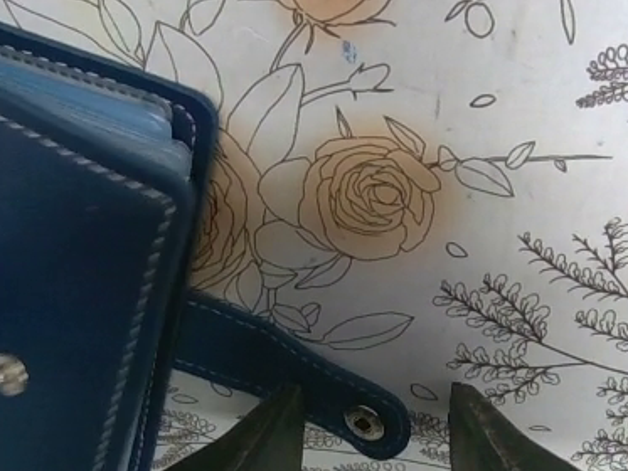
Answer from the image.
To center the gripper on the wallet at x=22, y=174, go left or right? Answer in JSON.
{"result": "left"}
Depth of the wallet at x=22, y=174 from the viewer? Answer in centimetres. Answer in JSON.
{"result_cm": 10.2}
